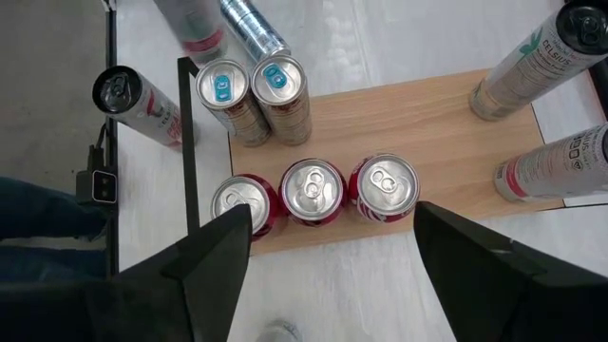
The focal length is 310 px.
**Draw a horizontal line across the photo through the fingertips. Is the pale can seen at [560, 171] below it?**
no

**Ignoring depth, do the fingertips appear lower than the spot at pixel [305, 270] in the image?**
no

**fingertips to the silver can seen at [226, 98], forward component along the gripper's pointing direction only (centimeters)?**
19.6 cm

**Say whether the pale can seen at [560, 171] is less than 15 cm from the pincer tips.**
no

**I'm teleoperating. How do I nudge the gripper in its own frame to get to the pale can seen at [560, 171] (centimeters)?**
right by 22.2 cm; down by 4.1 cm; forward by 16.1 cm

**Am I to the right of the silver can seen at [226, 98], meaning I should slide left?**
yes

